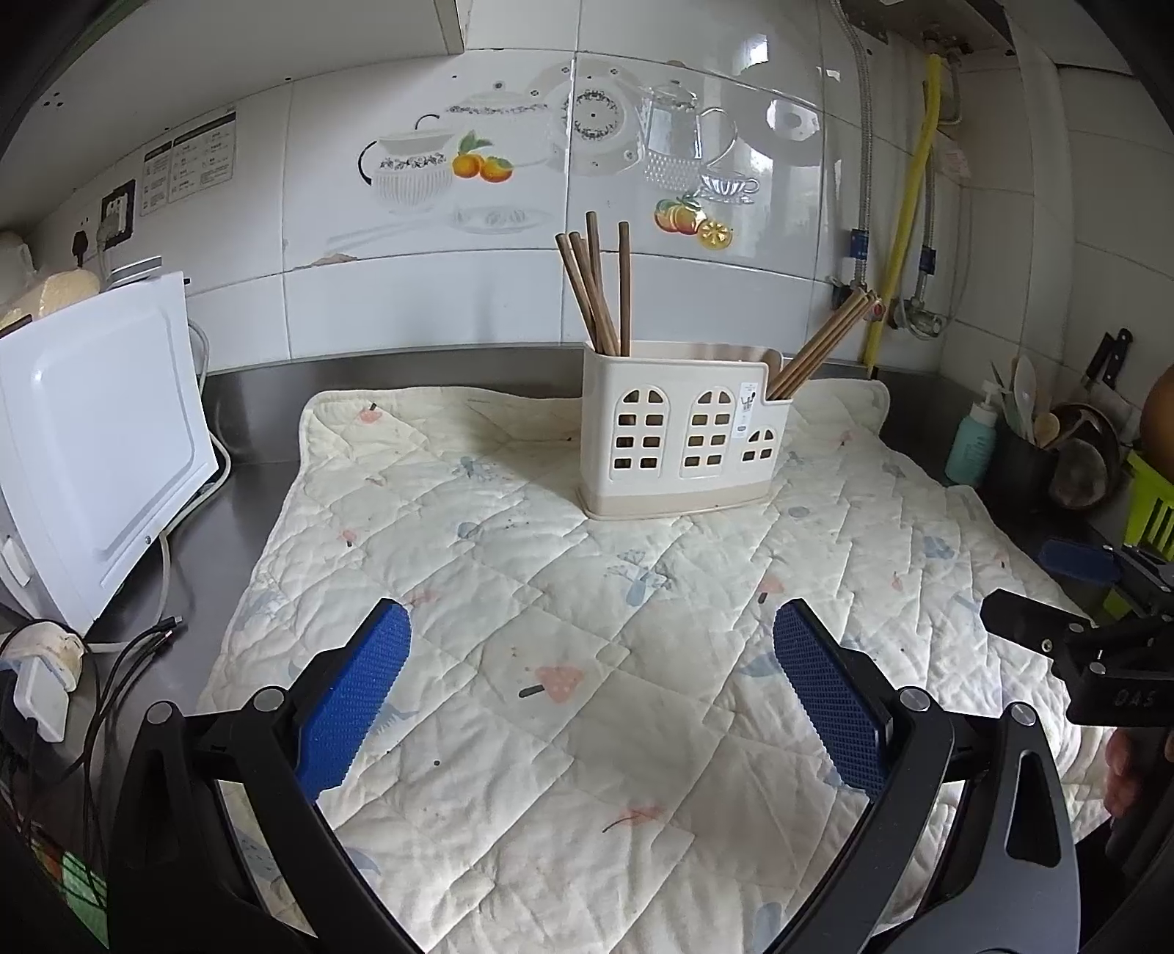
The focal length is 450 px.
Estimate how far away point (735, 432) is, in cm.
38.3
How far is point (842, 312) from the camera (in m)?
0.312
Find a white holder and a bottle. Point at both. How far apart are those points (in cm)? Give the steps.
White holder: at (682, 432), depth ≈ 36.8 cm
Bottle: at (972, 448), depth ≈ 48.1 cm
Offset in the image plane ≈ 47.6 cm
Depth offset = 48.1 − 36.8 = 11.3 cm
Total distance = √(offset in the image plane² + depth offset²) = √(47.6² + 11.3²) = 48.9 cm
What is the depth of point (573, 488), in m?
0.437
